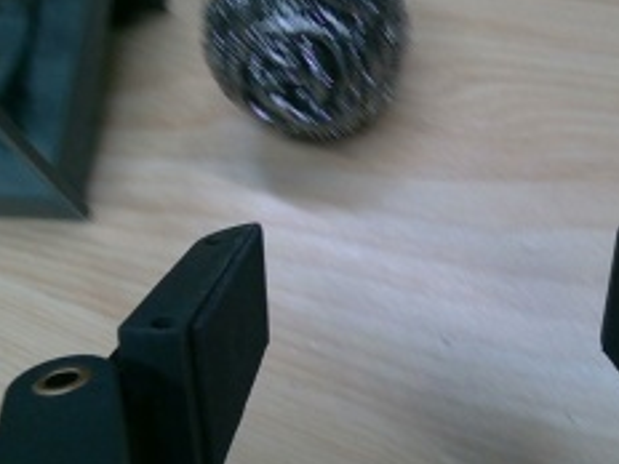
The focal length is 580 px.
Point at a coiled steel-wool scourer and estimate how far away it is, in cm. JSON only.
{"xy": [305, 12], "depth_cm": 13.9}
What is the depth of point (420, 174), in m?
0.169
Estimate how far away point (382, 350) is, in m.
0.145
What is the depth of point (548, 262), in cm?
15.2
